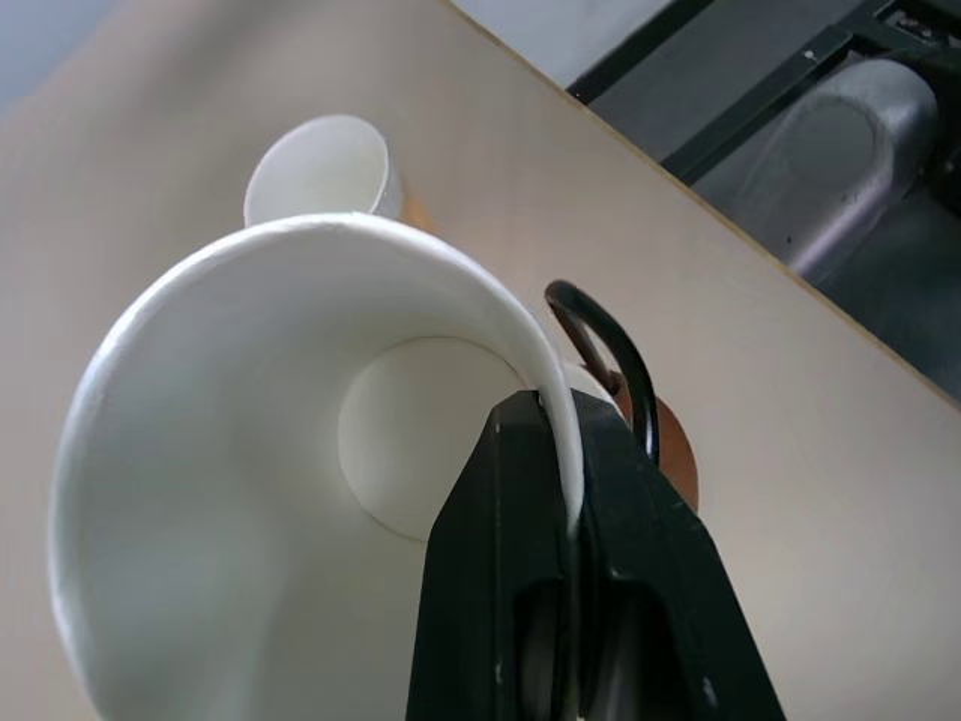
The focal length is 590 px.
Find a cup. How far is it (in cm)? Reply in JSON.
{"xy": [278, 413], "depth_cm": 11.9}
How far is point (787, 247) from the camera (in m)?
0.417
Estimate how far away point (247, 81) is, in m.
0.423
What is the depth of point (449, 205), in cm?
33.4
